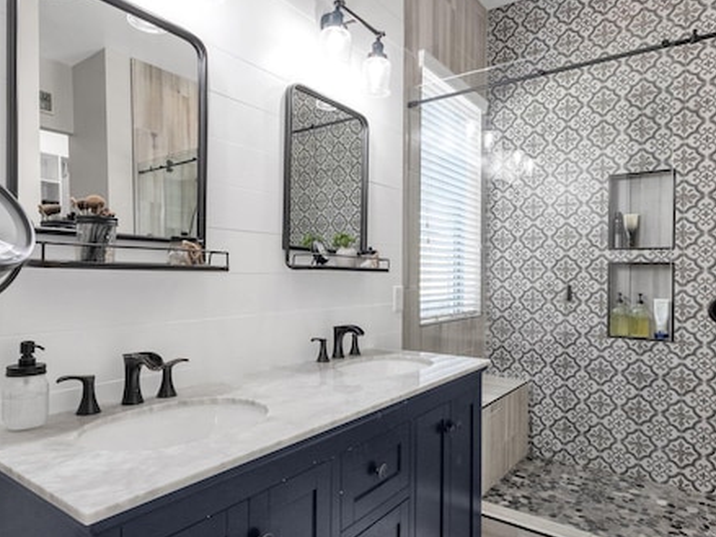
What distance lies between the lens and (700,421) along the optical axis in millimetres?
2452

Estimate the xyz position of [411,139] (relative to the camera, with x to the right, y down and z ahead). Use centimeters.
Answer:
(27, -63, 250)

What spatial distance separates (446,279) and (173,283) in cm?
166

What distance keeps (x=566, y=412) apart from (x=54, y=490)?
254cm

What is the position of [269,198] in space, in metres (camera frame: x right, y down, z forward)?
(-0.29, -0.23, 1.68)

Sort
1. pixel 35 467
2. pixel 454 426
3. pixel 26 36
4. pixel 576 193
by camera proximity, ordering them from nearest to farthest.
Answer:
1. pixel 35 467
2. pixel 26 36
3. pixel 454 426
4. pixel 576 193

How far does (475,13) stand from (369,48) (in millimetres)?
1315

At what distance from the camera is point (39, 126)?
1106mm

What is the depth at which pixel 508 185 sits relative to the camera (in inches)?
109

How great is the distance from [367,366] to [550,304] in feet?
4.28

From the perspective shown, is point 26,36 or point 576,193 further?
point 576,193

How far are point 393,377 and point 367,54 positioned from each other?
1382 mm

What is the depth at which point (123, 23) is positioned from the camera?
1.28 metres

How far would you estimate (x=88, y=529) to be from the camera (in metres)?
0.68

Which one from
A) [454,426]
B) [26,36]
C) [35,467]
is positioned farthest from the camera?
[454,426]

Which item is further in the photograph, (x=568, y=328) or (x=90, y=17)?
(x=568, y=328)

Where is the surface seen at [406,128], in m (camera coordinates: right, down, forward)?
(0.24, -0.68, 2.48)

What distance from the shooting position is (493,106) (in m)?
2.79

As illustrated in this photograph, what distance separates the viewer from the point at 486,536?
2.24 meters

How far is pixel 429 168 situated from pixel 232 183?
4.42ft

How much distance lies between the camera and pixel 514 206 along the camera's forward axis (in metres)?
2.76

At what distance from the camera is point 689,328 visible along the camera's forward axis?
8.15ft

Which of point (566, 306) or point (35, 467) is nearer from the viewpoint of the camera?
point (35, 467)
